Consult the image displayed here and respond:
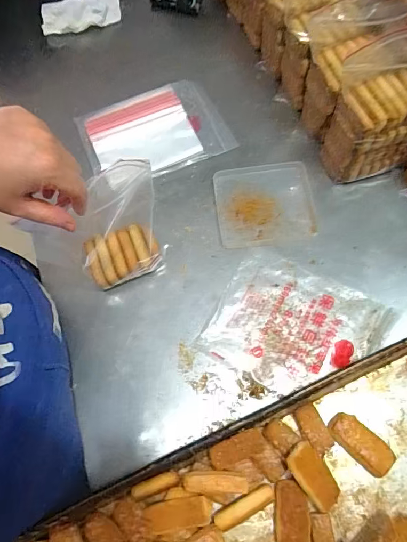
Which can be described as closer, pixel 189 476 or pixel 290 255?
pixel 189 476

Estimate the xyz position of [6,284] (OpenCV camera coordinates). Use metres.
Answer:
(-0.205, 0.014, 0.403)

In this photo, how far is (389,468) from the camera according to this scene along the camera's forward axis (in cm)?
44.2

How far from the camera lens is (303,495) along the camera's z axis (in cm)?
43.7

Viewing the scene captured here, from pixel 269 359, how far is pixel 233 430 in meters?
0.108

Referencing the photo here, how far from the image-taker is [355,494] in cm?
45.1

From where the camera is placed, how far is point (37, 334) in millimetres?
400

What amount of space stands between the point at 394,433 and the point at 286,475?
0.141 meters

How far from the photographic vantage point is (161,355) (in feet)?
1.711

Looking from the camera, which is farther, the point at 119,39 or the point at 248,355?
the point at 119,39

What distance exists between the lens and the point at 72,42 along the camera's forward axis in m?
0.757

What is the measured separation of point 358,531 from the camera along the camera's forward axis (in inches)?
17.14

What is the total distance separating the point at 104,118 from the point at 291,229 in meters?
0.358

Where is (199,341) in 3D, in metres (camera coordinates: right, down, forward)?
(-0.006, 0.095, 0.519)

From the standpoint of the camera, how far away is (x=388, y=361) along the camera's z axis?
48.4cm

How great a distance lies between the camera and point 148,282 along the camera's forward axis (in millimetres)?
563

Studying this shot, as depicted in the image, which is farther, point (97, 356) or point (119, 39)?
point (119, 39)

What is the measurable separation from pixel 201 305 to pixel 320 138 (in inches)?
12.69

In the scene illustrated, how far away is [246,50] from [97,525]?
787mm

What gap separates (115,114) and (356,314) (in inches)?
19.33

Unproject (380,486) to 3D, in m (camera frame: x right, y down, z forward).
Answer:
(0.207, 0.252, 0.449)

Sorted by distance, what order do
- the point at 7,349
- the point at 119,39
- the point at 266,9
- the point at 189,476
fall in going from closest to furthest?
the point at 7,349
the point at 189,476
the point at 266,9
the point at 119,39

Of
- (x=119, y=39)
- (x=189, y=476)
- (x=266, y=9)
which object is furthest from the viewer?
(x=119, y=39)
